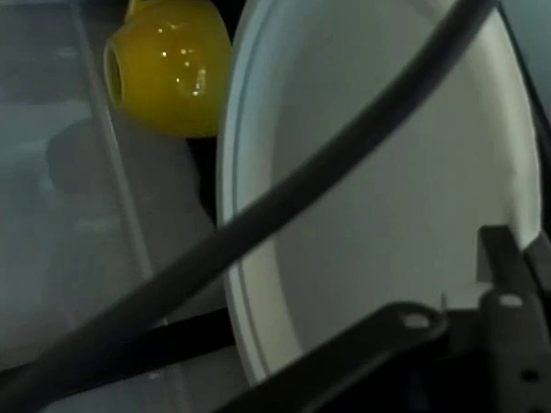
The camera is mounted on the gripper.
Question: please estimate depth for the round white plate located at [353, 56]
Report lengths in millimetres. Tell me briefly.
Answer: About 219 millimeters from the camera.

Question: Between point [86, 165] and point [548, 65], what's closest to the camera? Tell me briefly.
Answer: Closer: point [548, 65]

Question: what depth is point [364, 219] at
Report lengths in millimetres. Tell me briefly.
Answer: 233 millimeters from the camera.

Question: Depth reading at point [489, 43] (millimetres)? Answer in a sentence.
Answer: Point [489, 43] sits about 159 millimeters away.

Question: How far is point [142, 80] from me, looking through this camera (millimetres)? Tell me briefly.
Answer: 443 millimeters.

